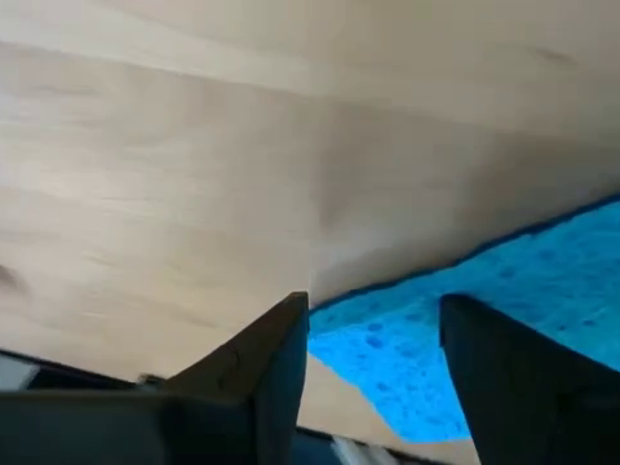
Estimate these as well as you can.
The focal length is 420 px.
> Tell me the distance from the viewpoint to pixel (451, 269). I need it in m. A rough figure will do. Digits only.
0.10
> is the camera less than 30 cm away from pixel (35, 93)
Yep
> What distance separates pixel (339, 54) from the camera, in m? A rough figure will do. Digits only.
0.08
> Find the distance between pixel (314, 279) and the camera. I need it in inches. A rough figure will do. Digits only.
5
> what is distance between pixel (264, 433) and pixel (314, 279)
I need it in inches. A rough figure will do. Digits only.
3
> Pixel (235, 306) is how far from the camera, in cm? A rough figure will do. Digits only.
15
